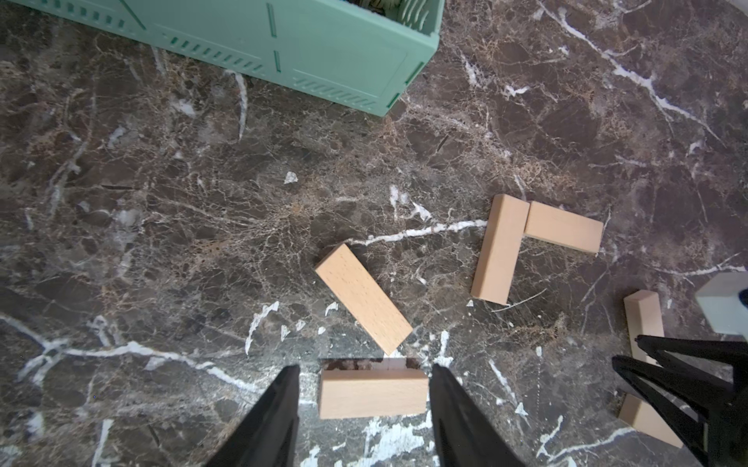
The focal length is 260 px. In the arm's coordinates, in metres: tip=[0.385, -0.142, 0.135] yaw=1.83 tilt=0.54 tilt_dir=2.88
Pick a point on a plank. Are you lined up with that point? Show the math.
Plank: pixel (341, 271)
Spot straight below the gripper: (324, 299)
Error right in the image ≈ 0.011 m
Error up in the image ≈ 0.023 m
Image right, in the arm's axes = (cos(yaw), sin(yaw)) = (cos(1.83), sin(1.83)) = (-0.256, 0.967)
Image up, in the arm's axes = (-sin(yaw), cos(yaw)) = (-0.967, -0.256)
Move = error right · image right + error up · image up = 0.011 · (-0.256, 0.967) + 0.023 · (-0.967, -0.256) = (-0.025, 0.005) m
Target = tip + move = (0.385, -0.142) + (-0.025, 0.005) = (0.360, -0.137) m
Distance to move = √((-0.025)² + 0.005²) = 0.025 m
Lined up (within 0.02 m)? 0.025 ≥ 0.02, so no
